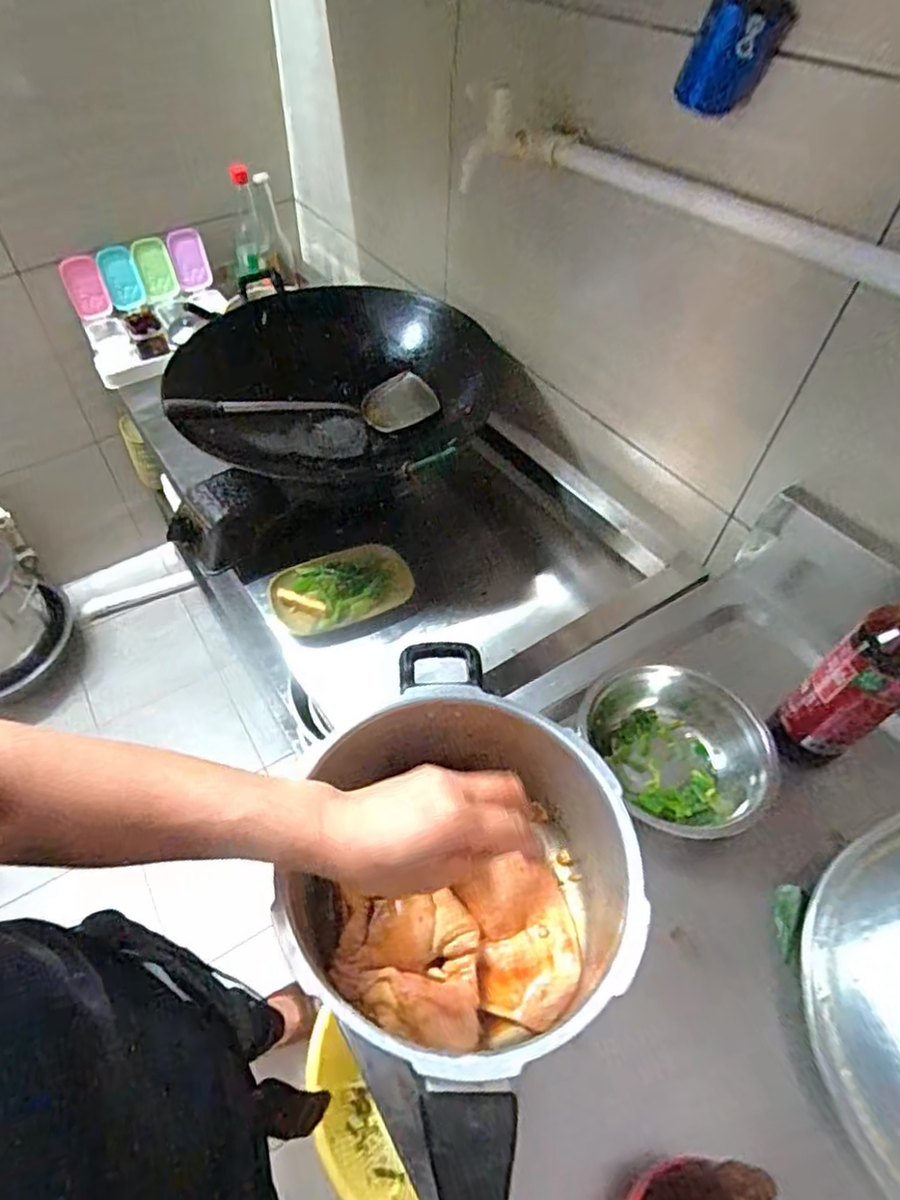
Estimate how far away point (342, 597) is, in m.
0.891
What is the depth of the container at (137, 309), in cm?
129.5
